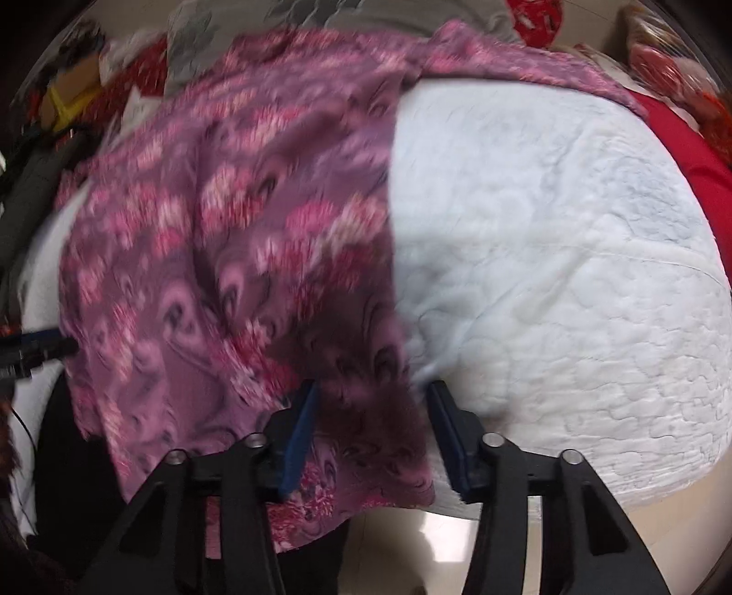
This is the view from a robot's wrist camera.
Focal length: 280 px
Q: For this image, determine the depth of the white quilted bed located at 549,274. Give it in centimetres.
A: 10.0 centimetres.
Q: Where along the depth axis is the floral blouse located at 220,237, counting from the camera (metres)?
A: 0.130 metres.
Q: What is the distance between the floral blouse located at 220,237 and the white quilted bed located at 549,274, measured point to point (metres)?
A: 0.159 metres.
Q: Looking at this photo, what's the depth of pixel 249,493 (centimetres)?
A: 5.3 centimetres.
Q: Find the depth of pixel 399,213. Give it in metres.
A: 0.120 metres.
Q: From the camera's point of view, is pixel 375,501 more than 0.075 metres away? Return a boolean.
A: True
